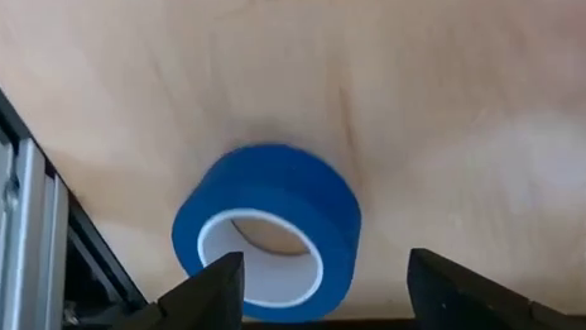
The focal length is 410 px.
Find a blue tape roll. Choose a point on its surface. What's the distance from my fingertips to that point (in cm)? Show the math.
Where the fingertips would meet: at (325, 266), depth: about 10.9 cm
Blue tape roll: at (268, 182), depth: about 12.0 cm
Ahead = object depth - fingertip depth = 12.0 - 10.9 = 1.1 cm
Right of the fingertips: about -1.6 cm
Down from the fingertips: about -2.3 cm
Straight-line distance = sqrt(ahead^2 + right^2 + down^2) = sqrt(1.1^2 + (-1.6)^2 + (-2.3)^2) = 3.0 cm
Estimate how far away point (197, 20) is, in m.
0.12
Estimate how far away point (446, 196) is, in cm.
12.8
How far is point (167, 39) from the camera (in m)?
0.12
